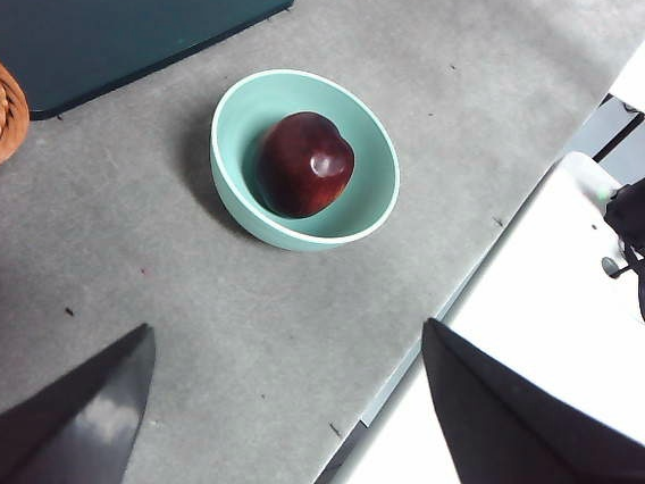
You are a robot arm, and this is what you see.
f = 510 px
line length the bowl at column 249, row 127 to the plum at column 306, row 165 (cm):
6.5
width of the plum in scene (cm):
5.8
